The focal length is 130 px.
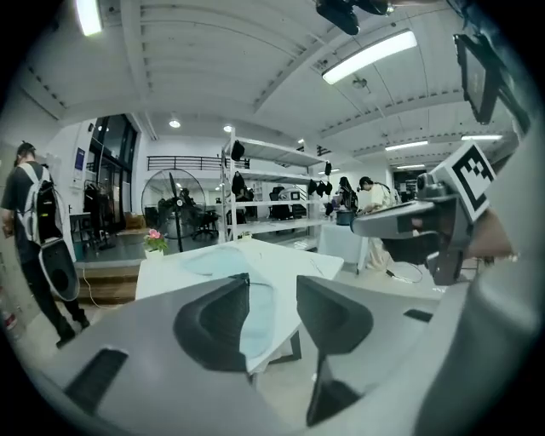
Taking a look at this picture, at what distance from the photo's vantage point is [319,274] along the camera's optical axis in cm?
41.3

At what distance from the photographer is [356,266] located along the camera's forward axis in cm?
171.3

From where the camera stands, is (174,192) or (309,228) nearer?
(174,192)

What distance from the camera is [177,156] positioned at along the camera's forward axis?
5.41 meters

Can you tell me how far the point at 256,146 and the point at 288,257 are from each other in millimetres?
1686

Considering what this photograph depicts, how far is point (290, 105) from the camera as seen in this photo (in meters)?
2.03

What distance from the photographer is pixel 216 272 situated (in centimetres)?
45.4

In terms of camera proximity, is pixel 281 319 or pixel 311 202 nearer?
pixel 281 319

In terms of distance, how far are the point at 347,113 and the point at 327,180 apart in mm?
1619

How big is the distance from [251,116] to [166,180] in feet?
6.49

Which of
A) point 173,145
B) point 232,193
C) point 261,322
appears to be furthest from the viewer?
point 173,145

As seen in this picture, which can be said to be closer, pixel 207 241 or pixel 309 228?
pixel 207 241

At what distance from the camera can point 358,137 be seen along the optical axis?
10.099ft

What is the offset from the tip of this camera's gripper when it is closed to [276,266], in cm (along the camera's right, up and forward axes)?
(0.9, -15.6, 38.8)

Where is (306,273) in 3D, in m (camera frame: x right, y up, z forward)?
(0.122, -0.210, 0.429)

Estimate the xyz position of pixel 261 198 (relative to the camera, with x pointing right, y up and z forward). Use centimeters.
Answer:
(-58.0, 86.1, 666.9)

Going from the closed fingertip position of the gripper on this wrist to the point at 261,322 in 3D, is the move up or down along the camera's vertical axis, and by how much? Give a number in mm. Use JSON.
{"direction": "down", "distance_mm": 179}

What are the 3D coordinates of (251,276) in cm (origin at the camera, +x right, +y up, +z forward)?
(-7.3, -21.8, 42.9)

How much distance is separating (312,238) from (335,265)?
2.47 metres

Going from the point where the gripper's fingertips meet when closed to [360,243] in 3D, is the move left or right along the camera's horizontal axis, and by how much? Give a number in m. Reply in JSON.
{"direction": "right", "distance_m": 1.125}

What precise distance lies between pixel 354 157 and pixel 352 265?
14.449ft

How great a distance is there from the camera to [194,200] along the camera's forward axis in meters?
1.45

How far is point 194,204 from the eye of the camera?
1.43 m

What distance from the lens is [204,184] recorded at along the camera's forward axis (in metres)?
6.32

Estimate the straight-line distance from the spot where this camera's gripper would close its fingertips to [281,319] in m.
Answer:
0.22

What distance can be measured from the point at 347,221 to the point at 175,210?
2.19 meters

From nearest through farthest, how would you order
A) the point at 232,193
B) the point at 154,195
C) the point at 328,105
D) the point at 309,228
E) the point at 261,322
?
the point at 261,322
the point at 154,195
the point at 232,193
the point at 328,105
the point at 309,228
